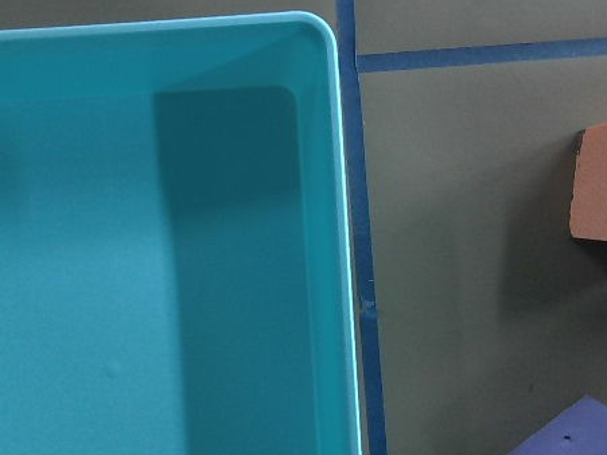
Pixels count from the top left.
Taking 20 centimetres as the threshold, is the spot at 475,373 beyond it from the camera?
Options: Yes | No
Yes
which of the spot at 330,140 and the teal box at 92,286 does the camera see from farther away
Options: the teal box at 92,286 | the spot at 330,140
the teal box at 92,286
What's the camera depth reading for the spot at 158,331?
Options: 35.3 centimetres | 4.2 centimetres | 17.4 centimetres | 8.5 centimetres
35.3 centimetres
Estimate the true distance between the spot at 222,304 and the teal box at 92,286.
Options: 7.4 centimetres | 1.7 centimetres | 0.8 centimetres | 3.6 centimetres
7.4 centimetres
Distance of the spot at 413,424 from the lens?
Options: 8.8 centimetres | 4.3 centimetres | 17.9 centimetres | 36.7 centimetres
36.7 centimetres
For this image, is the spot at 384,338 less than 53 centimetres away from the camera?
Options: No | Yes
Yes
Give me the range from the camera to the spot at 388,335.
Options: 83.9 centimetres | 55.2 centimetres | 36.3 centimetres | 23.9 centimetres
36.3 centimetres
